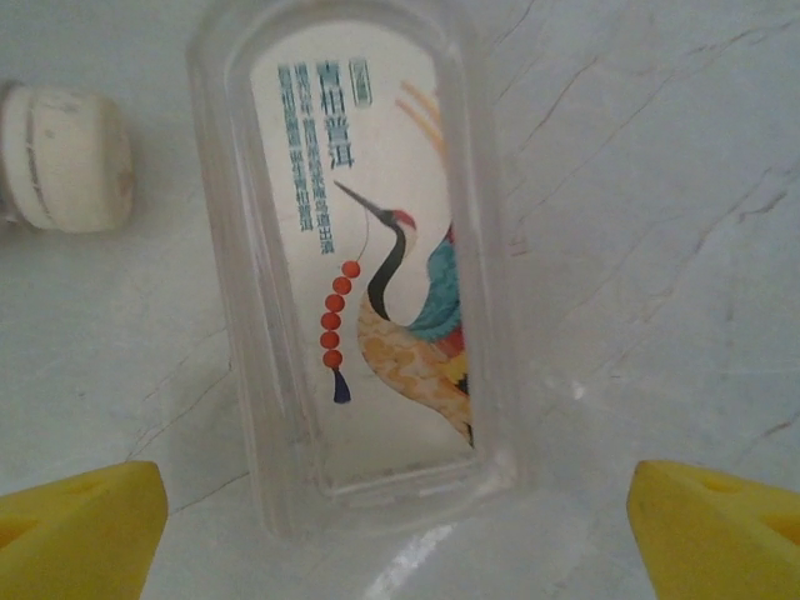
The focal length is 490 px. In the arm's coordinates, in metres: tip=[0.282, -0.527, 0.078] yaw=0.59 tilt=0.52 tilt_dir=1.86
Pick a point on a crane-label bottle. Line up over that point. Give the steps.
Crane-label bottle: pixel (363, 276)
Where the gripper would land: (397, 487)
Gap right in the picture: about -0.007 m
Gap up in the picture: about 0.038 m
Picture right, in the arm's axes = (cos(yaw), sin(yaw)) = (cos(0.59), sin(0.59)) = (0.831, 0.556)
Picture up, in the arm's axes = (-sin(yaw), cos(yaw)) = (-0.556, 0.831)
Move = gap right * picture right + gap up * picture up = -0.007 * (0.831, 0.556) + 0.038 * (-0.556, 0.831) = (-0.027, 0.028) m
New position = tip + move = (0.282, -0.527) + (-0.027, 0.028) = (0.255, -0.499) m
Distance to move = sqrt((-0.027)^2 + 0.028^2) = 0.039 m
Lined up to begin with (within 0.02 m)? 0.039 >= 0.02, so no
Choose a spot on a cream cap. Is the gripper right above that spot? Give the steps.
Cream cap: pixel (63, 156)
Where the gripper would land: (397, 487)
Gap right in the picture: about -0.066 m
Gap up in the picture: about 0.066 m
Picture right, in the arm's axes = (cos(yaw), sin(yaw)) = (cos(0.59), sin(0.59)) = (0.831, 0.556)
Picture up, in the arm's axes = (-sin(yaw), cos(yaw)) = (-0.556, 0.831)
Move = gap right * picture right + gap up * picture up = -0.066 * (0.831, 0.556) + 0.066 * (-0.556, 0.831) = (-0.092, 0.018) m
New position = tip + move = (0.282, -0.527) + (-0.092, 0.018) = (0.190, -0.509) m
Distance to move = sqrt((-0.092)^2 + 0.018^2) = 0.094 m
Lined up (within 0.02 m)? 0.094 >= 0.02, so no
